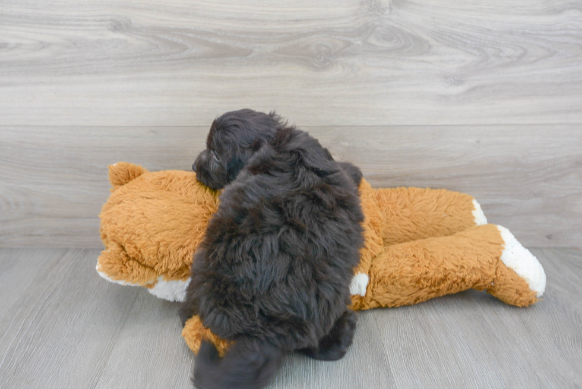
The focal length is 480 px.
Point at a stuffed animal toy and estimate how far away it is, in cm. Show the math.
Location: (382, 276)
Opposite edges: (100, 230), (538, 262)
Size in pixels = sqrt((538 - 100)^2 + (262 - 230)^2) = 439 px
True size: about 64.0 cm
Distance from the camera = focal length * true size / size in pixels = 480 * 64.0 / 439 = 70.0 cm
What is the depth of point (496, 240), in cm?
71.5
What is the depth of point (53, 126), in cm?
82.1
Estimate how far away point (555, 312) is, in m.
0.72
